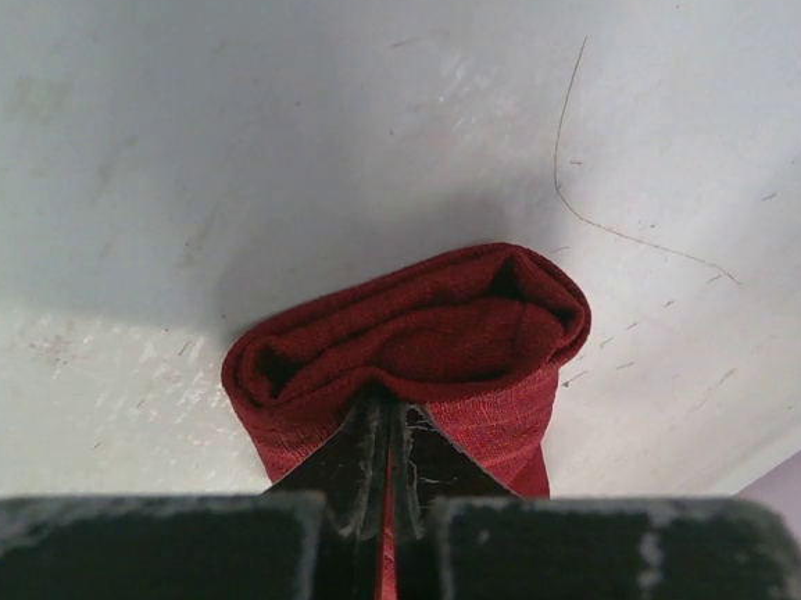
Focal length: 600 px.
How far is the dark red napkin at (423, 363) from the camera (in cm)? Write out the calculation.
Actual span ~ 7.2 cm
Endpoints: (229, 351), (557, 372)
Span in pixels = sqrt((557 - 229)**2 + (372 - 351)**2) = 329 px
Distance = focal length * actual span / span in pixels = 600 * 7.2 / 329 = 13.1 cm
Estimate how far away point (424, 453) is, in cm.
9.3
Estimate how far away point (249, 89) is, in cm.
8.5
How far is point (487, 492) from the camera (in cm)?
8.1
